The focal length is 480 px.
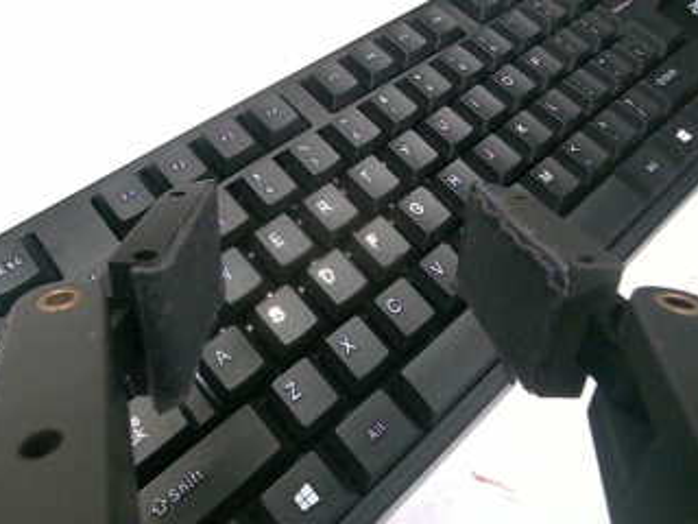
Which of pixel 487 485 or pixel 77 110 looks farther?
pixel 77 110

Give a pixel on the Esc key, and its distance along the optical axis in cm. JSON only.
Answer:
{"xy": [11, 269], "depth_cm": 12.3}

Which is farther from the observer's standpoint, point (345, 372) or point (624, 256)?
point (624, 256)

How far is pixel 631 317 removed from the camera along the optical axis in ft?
0.238

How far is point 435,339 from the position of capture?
5.35 inches

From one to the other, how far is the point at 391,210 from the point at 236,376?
7.1 centimetres

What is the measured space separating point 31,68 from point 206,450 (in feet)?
0.562

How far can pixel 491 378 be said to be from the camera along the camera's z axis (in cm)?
13.7

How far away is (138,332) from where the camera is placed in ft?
0.247

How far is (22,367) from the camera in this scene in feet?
0.189

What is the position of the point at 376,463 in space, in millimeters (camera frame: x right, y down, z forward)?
(7, 50, 118)

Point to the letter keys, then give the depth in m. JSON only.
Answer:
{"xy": [328, 271], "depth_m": 0.138}

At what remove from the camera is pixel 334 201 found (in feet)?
0.488

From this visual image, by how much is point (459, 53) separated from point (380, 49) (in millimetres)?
31

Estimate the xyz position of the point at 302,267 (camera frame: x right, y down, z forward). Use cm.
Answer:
(-1.4, 0.2, 14.1)

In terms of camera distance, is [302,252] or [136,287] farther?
[302,252]

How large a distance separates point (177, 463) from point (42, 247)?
7.5 centimetres

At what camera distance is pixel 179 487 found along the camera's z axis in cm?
10.8

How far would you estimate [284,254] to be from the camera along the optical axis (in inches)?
5.42
